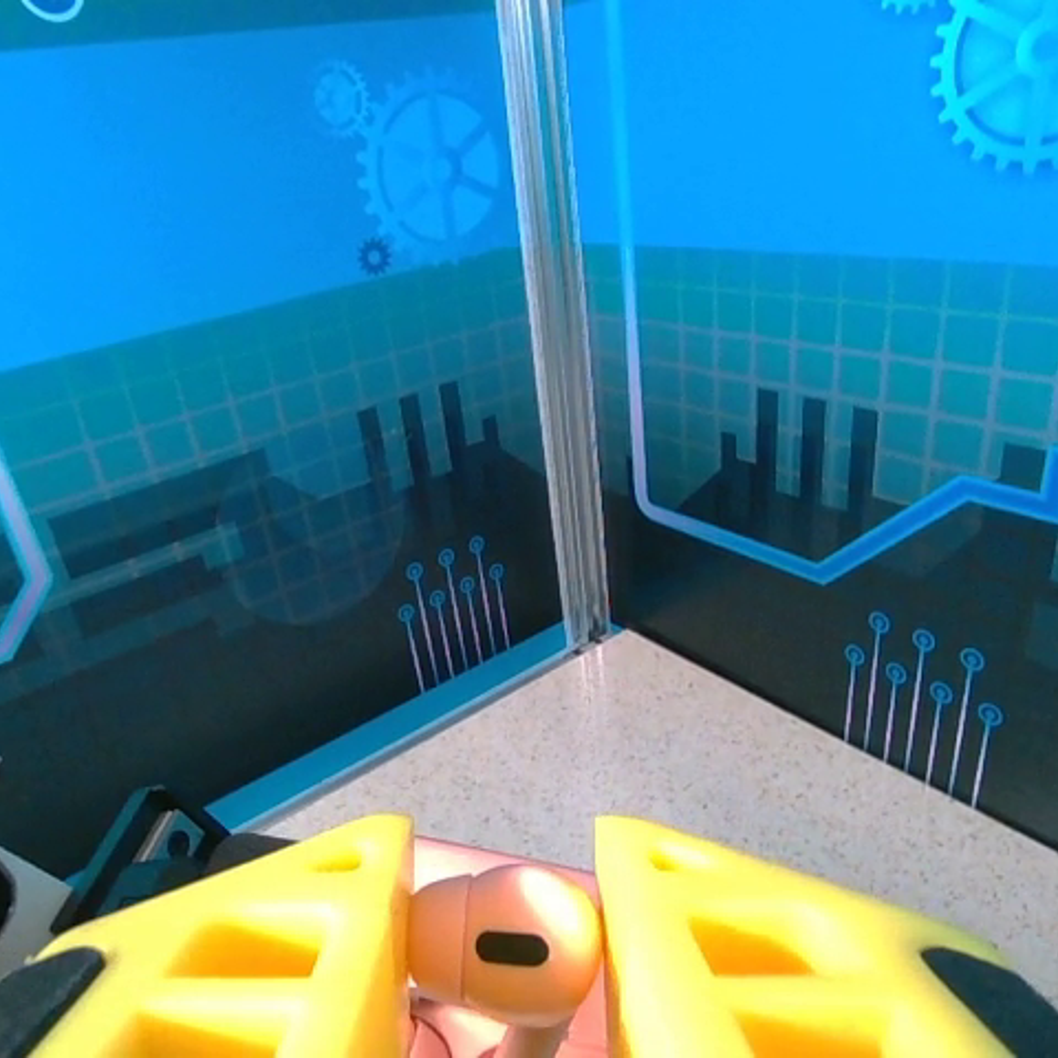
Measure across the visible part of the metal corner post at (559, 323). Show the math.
True span ≈ 5.5 cm
Edge pixels: (530, 326), (587, 321)
Span in the image = √((587 - 530)² + (326 - 321)²) = 57 px
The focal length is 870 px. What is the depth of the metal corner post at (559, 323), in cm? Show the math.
Depth = focal length · true span / span in the image = 870 · 5.5 / 57 = 83.9 cm
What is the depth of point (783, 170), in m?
0.62
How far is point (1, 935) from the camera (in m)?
0.14
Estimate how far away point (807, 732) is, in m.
0.76
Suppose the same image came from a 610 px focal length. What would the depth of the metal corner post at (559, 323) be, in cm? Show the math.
Depth = focal length · true span / span in the image = 610 · 5.5 / 57 = 58.9 cm
